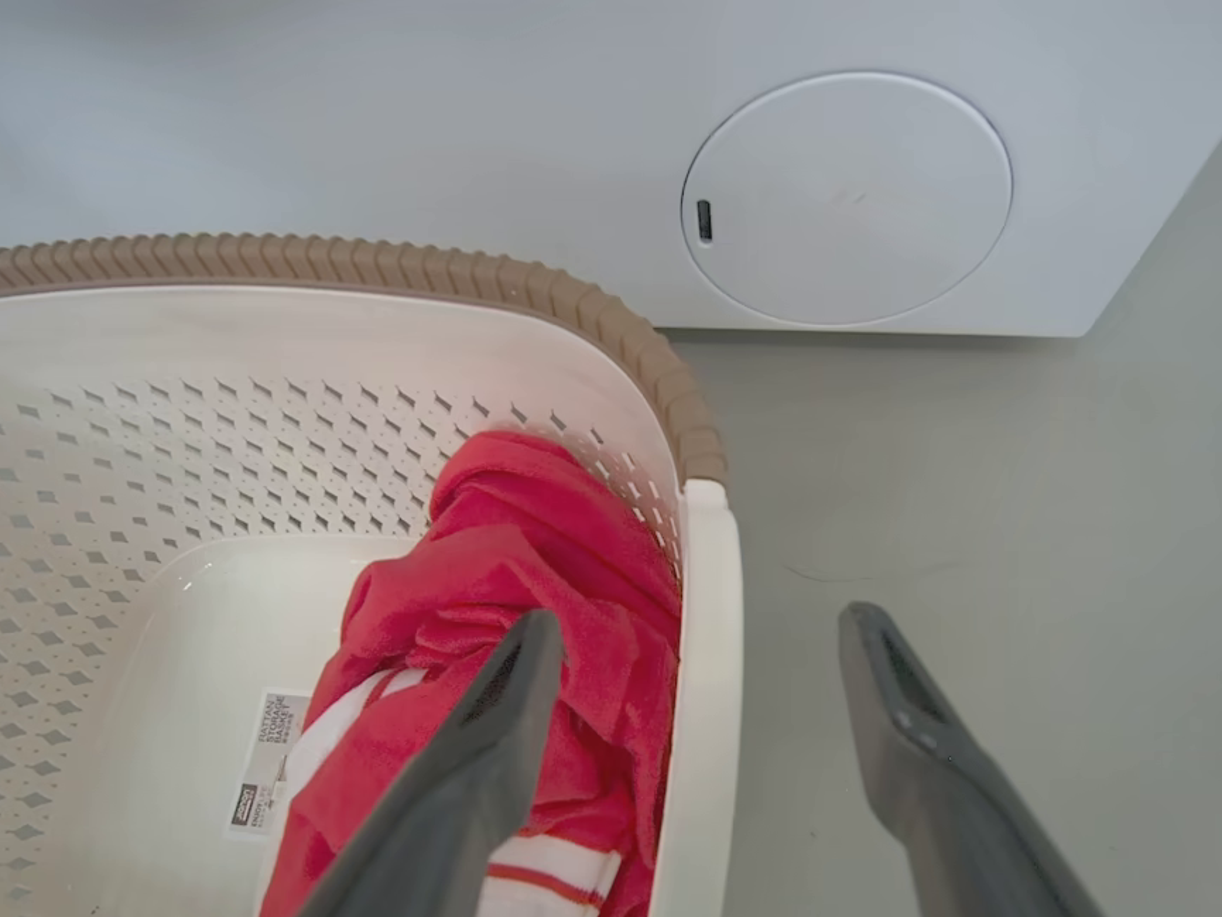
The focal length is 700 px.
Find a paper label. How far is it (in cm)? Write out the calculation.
Position in the image: (283, 704)
Opposite edges: (248, 838), (286, 690)
Apparent span = sqrt((286 - 248)^2 + (838 - 690)^2) = 153 px
Actual span: about 5.9 cm
Distance from the camera = focal length * actual span / apparent span = 700 * 5.9 / 153 = 27.0 cm
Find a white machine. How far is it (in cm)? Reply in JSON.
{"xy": [797, 164], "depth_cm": 18.4}
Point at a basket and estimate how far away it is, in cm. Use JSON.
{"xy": [126, 428], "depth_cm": 21.5}
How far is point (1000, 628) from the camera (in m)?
0.28
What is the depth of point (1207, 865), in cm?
24.3
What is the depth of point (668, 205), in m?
0.20
